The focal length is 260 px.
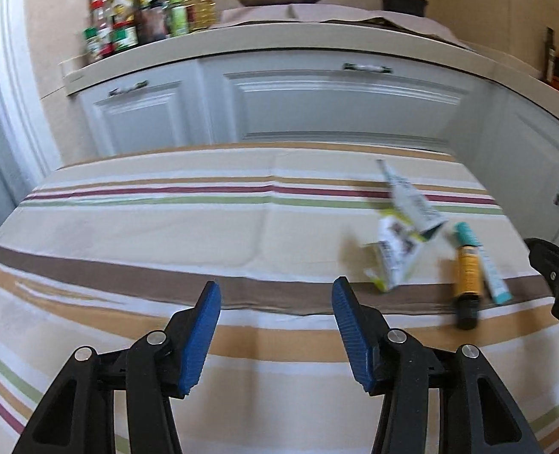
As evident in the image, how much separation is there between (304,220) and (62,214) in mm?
315

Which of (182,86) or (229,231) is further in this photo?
(182,86)

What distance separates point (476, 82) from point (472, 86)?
1.7 cm

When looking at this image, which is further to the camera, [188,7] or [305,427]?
[188,7]

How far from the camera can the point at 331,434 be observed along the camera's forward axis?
0.109 metres

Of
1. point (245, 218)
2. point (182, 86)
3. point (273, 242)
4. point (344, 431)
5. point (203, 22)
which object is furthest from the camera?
point (203, 22)

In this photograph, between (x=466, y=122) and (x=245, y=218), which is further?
(x=466, y=122)

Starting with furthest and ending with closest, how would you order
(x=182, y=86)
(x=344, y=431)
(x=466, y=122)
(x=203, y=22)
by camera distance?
(x=203, y=22) → (x=466, y=122) → (x=182, y=86) → (x=344, y=431)

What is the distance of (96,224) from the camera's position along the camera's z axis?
24.6 cm

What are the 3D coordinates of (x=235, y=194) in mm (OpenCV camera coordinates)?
(-46, -34, 272)

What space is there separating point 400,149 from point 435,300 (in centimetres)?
25.4

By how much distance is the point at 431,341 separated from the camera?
0.473 ft

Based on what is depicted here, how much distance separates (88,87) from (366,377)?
805 mm

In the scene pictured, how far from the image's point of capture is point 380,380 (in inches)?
2.49

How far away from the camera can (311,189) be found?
0.275 meters

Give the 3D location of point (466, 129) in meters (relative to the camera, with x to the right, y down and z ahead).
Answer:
(0.549, -0.282, 0.584)

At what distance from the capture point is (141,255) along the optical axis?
0.211 m

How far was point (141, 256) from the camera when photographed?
210 mm

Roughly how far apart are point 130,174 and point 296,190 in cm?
23.4

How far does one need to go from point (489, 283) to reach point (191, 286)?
24.3 centimetres

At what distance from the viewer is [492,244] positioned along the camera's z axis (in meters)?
0.202

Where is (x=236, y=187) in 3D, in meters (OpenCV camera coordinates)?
(-0.047, -0.043, 0.283)

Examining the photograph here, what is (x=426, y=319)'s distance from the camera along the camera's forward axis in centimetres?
15.7
